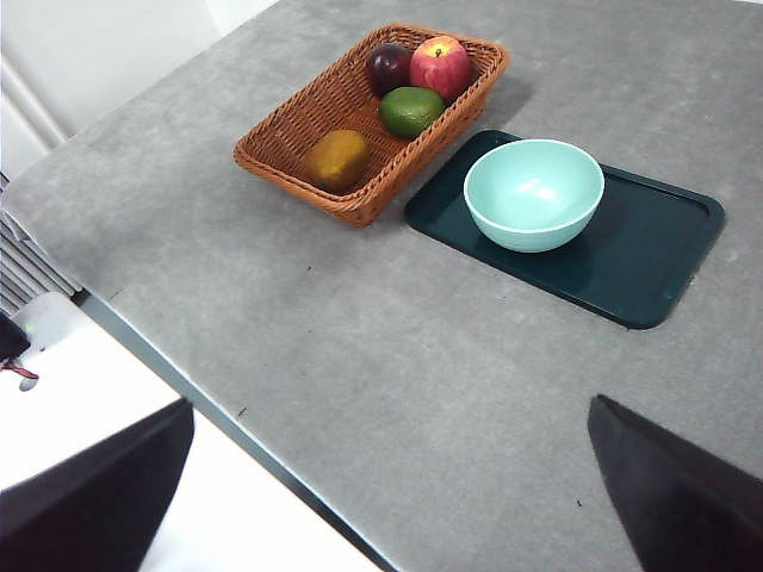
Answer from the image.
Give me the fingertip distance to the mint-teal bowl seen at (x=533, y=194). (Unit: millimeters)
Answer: ~447 mm
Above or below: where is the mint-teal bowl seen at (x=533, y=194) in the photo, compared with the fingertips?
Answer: above
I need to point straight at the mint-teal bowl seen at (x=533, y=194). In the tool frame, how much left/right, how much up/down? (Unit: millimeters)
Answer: right by 141 mm; down by 38 mm
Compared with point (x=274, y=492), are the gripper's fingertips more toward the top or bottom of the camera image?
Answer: top
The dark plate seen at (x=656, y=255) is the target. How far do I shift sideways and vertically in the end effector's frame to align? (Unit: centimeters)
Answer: right by 23.1 cm; down by 7.5 cm
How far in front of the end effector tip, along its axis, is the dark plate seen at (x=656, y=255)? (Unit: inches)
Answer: ~13.5 in
